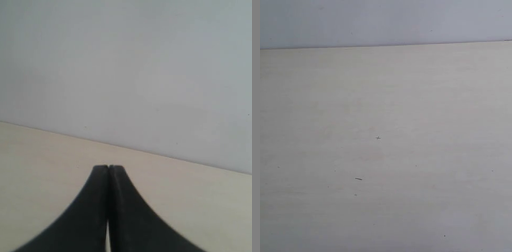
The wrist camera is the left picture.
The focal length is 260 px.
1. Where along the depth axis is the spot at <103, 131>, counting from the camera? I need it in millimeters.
727 millimeters
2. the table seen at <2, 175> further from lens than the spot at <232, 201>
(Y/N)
N
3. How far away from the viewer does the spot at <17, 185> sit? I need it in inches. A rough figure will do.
19 inches
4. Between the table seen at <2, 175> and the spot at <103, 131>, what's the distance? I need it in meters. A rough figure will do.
0.30 meters
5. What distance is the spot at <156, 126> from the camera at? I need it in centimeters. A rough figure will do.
72 centimeters
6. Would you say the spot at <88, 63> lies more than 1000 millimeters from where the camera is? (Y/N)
N
